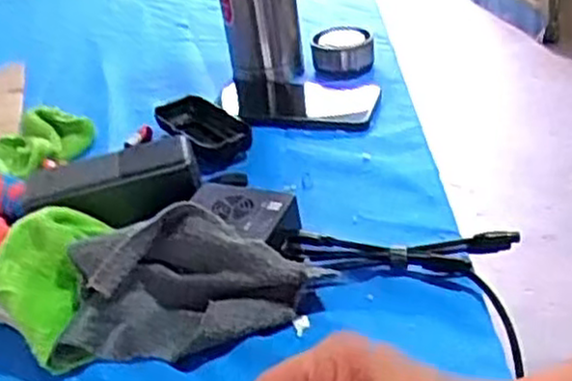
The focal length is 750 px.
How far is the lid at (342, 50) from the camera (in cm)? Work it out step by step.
Opposite edges: (311, 52), (374, 52)
True size ~ 6.8 cm
Size in pixels = 374 - 311 = 63 px
Distance = focal length * true size / size in pixels = 750 * 6.8 / 63 = 81.0 cm
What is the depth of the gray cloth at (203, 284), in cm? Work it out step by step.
Opposite edges: (56, 359), (304, 264)
True size ~ 17.3 cm
Size in pixels = sqrt((304 - 56)**2 + (359 - 264)**2) = 266 px
Distance = focal length * true size / size in pixels = 750 * 17.3 / 266 = 48.8 cm
